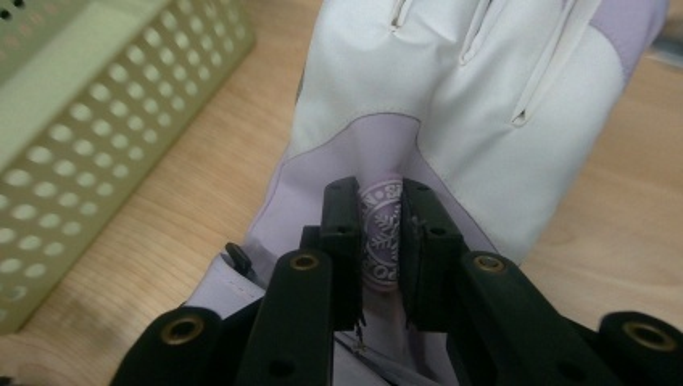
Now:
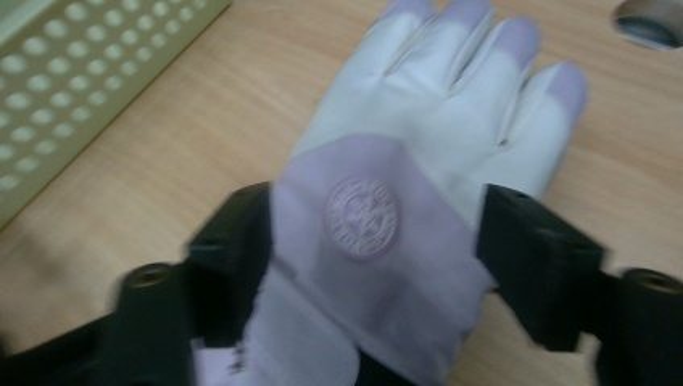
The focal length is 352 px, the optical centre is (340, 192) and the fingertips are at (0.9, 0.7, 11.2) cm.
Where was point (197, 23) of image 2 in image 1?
[224, 66]
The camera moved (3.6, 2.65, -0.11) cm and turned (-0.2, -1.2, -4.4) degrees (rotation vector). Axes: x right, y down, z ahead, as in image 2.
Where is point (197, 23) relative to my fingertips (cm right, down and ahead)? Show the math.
In image 1: (224, 66)
Lens distortion: small
Without the rotation = (224, 66) rotated by (0.2, 1.2, 4.4) degrees = (242, 57)
Shift in x = 242 - 197 = 45 px
Pixels from centre = 242 - 340 = -98 px
Depth = (focal length * move right - pixels from centre * move ahead) / shift = (352 * 3.6 - (-98) * (-0.11)) / 45 = (1267.2 - 10.78) / 45 = 1256.42 / 45 = 27.9 cm
Right of the camera: about -11.6 cm
Down from the camera: about -13.6 cm
From the fingertips = (right, down, depth) - fingertips = (-11.6, -13.6, 27.9) - (0.9, 0.7, 11.2) = (-12.5, -14.3, 16.7) cm
If I closed now, would that point be between the fingertips? no
